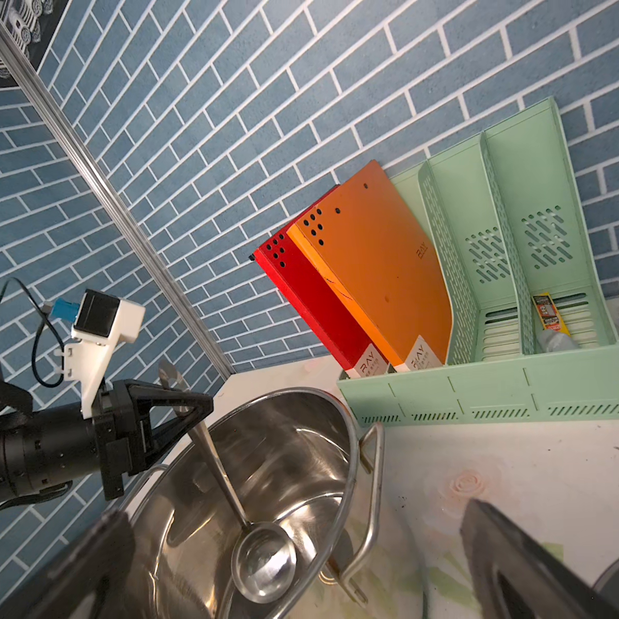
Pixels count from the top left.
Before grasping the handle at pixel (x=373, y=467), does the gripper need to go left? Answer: No
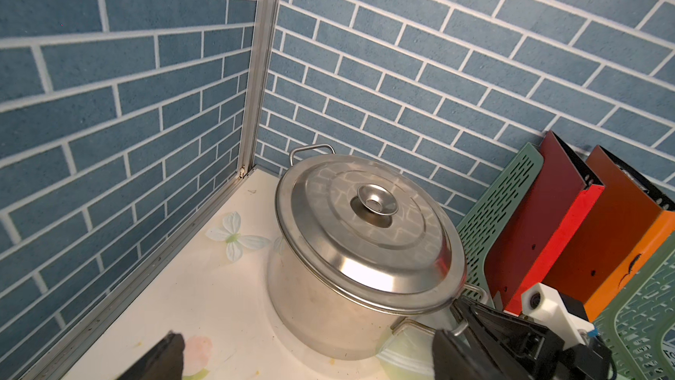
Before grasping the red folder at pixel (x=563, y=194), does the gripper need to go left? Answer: No
